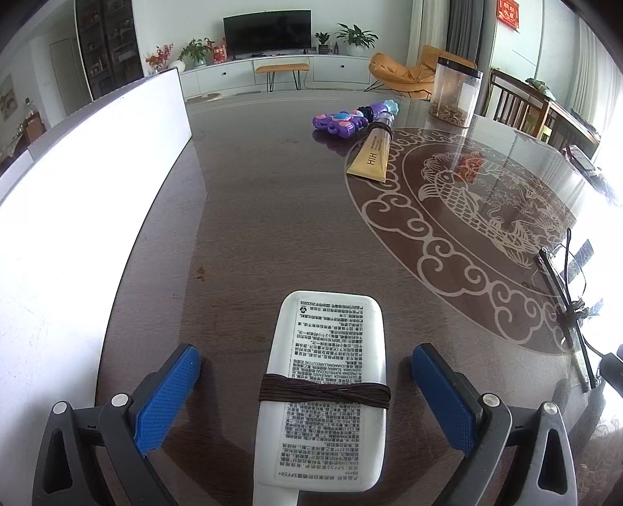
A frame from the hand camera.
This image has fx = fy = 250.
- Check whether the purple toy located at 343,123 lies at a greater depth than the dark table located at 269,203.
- Yes.
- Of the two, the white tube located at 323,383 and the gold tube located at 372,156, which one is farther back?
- The gold tube.
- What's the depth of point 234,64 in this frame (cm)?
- Roughly 202.1 centimeters.
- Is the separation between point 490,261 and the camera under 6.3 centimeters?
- No.
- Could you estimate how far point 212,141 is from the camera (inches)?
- Roughly 9.8 inches.
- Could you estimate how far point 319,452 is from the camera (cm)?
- Roughly 6.2 centimeters.
